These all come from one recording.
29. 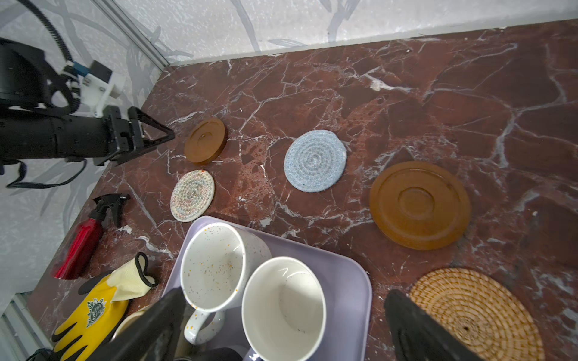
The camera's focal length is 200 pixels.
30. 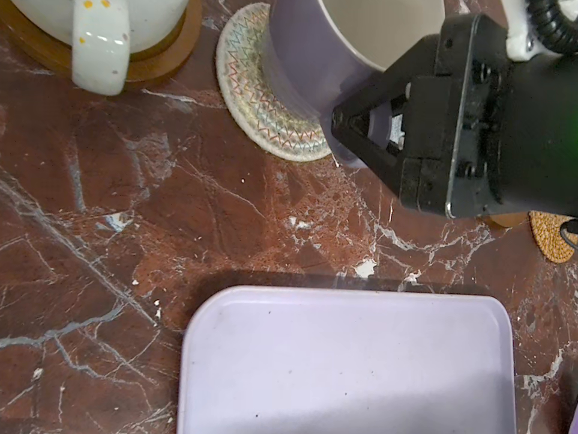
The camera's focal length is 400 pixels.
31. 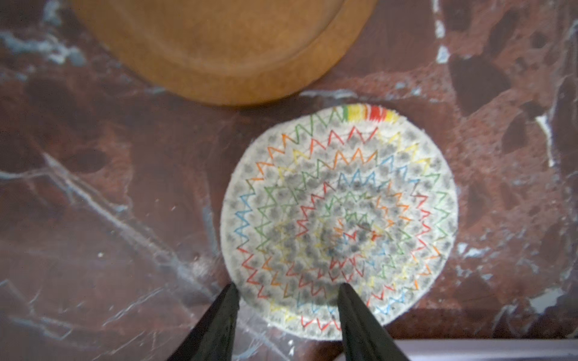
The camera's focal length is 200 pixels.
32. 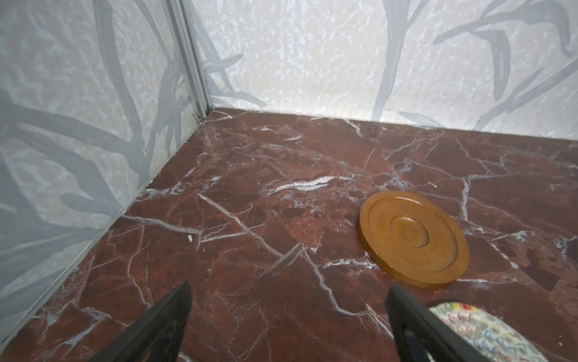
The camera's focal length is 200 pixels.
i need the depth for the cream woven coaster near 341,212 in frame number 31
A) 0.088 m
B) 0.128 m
A

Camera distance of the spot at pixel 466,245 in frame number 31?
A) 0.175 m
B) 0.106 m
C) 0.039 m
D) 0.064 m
B

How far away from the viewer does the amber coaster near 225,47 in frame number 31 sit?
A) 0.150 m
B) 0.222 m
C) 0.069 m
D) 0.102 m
C

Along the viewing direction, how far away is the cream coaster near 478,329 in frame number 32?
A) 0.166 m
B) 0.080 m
A

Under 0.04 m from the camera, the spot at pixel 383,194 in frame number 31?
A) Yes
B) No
B

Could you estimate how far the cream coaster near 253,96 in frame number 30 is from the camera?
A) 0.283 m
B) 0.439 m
A

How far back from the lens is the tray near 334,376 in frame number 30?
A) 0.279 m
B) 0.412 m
A

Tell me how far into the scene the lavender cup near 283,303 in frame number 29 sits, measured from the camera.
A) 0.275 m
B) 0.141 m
A

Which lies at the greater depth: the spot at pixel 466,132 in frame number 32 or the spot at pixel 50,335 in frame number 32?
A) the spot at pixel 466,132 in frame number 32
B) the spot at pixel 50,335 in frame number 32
A

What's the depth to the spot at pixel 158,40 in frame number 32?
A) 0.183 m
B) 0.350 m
B

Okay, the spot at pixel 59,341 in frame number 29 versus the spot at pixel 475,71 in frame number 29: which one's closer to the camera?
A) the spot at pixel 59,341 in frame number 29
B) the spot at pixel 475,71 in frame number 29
B

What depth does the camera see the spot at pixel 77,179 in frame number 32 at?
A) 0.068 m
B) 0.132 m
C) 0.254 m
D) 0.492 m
C

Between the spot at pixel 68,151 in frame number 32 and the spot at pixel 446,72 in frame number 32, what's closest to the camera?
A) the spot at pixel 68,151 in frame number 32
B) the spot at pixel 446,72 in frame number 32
A

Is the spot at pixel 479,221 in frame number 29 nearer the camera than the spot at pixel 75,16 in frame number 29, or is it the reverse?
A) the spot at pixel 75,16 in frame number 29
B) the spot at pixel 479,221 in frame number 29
B

